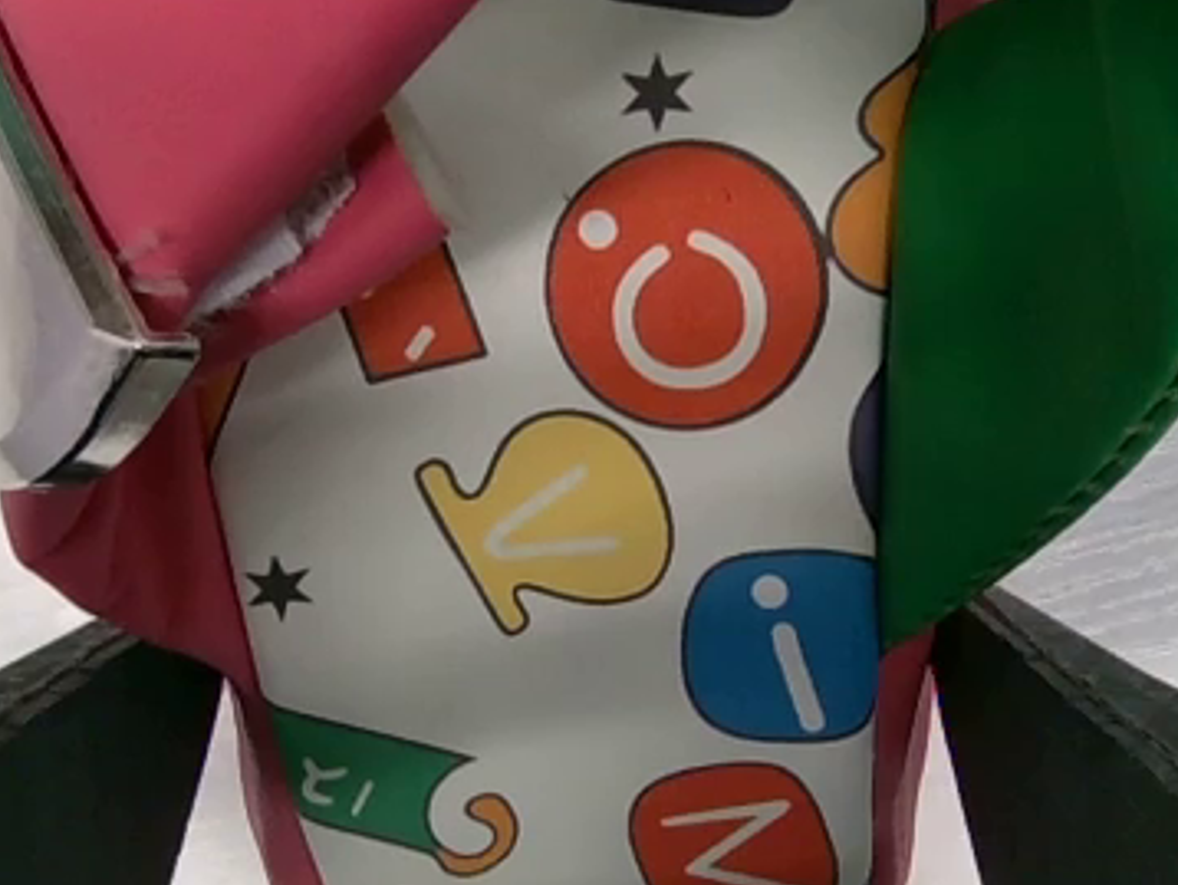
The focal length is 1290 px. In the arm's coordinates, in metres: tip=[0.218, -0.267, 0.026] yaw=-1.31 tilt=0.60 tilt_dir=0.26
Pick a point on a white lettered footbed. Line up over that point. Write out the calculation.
White lettered footbed: at (649, 485)
Spot straight below the gripper: (574, 609)
Error right in the image ≈ 0.009 m
Error up in the image ≈ 0.021 m
Image right, in the arm's axes = (cos(yaw), sin(yaw)) = (cos(-1.31), sin(-1.31)) = (0.258, -0.966)
Image up, in the arm's axes = (-sin(yaw), cos(yaw)) = (0.966, 0.258)
Move = error right × image right + error up × image up = 0.009 × (0.258, -0.966) + 0.021 × (0.966, 0.258) = (0.023, -0.003) m
New position = tip + move = (0.218, -0.267) + (0.023, -0.003) = (0.241, -0.270) m
Length of the move = √(0.023² + (-0.003)²) = 0.023 m
Lined up before the move (within 0.02 m)? 0.023 ≥ 0.02, so no
